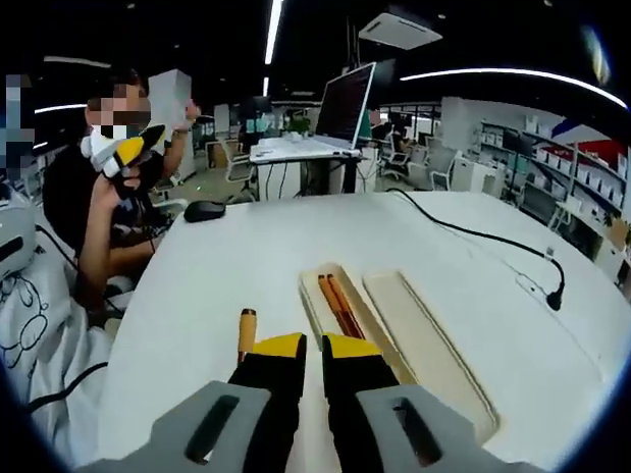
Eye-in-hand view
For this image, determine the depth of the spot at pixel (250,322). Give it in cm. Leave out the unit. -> 19.1
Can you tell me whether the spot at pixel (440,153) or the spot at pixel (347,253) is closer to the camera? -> spot at pixel (347,253)
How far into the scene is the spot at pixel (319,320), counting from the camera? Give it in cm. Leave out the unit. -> 20.4
